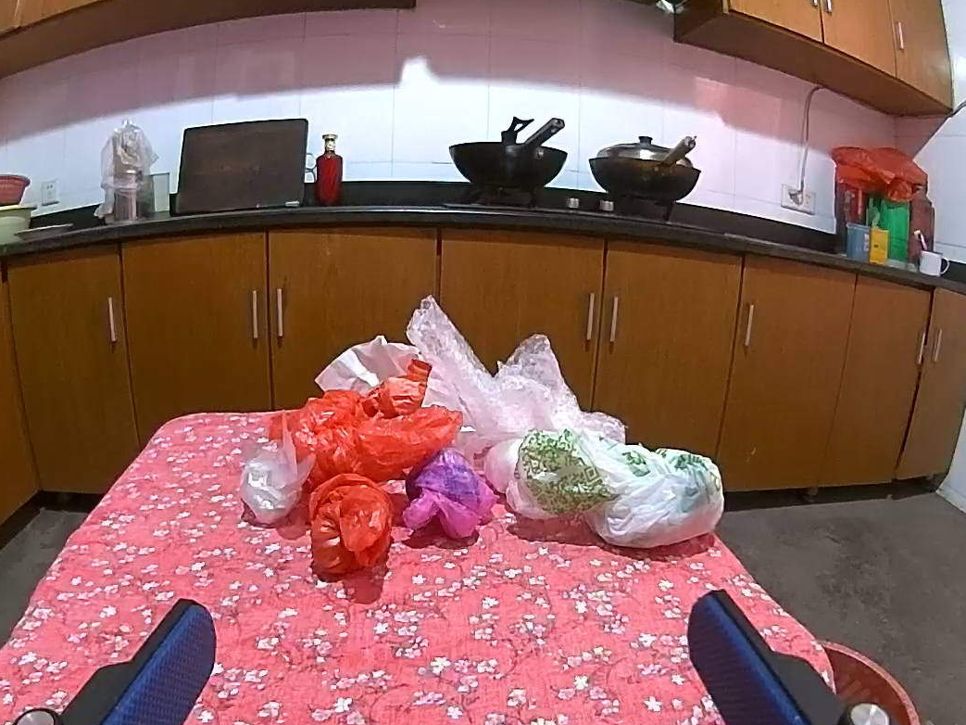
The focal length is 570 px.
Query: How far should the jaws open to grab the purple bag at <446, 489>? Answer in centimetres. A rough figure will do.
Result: 6
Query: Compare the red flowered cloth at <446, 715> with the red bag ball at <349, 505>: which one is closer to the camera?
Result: red flowered cloth
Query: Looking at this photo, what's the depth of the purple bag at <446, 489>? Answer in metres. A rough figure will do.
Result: 0.42
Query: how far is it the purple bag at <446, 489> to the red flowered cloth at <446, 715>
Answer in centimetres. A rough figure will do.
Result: 18
